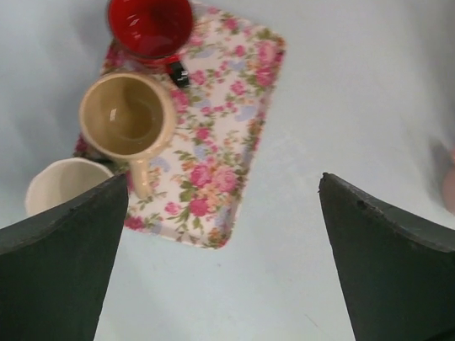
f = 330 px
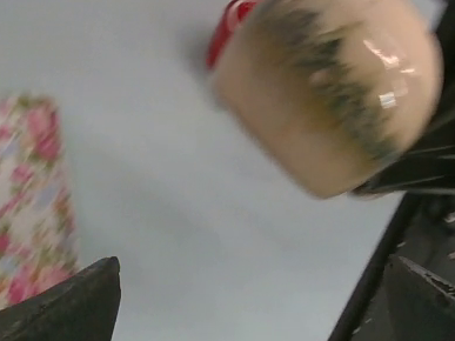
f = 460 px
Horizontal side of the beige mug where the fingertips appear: left
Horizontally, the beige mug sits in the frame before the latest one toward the left.
